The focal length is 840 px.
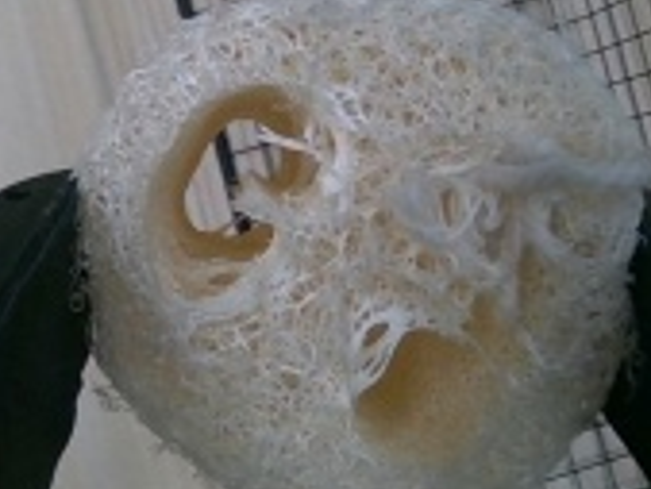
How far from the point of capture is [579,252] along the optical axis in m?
0.088

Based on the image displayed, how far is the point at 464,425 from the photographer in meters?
0.089

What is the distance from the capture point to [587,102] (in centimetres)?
8.6

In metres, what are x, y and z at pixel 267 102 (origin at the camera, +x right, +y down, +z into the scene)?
(-0.006, -0.015, 0.085)

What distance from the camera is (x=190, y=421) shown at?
0.089m

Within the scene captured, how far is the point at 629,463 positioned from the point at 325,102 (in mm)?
279

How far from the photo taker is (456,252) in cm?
8.3

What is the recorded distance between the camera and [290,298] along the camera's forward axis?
84 mm

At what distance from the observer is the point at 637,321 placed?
0.091m

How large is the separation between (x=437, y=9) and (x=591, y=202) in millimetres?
25

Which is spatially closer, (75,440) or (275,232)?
(275,232)

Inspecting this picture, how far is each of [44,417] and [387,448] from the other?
35 mm

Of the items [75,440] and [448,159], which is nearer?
[448,159]

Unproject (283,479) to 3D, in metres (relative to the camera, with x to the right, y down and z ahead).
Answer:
(-0.005, 0.024, 0.089)

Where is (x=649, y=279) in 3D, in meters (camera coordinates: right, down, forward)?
(0.032, 0.003, 0.088)

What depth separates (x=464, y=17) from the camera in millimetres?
85

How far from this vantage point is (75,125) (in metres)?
0.286

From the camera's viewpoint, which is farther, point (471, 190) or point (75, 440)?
point (75, 440)

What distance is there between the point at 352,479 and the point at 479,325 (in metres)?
0.020

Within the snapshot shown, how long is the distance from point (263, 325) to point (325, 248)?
10mm
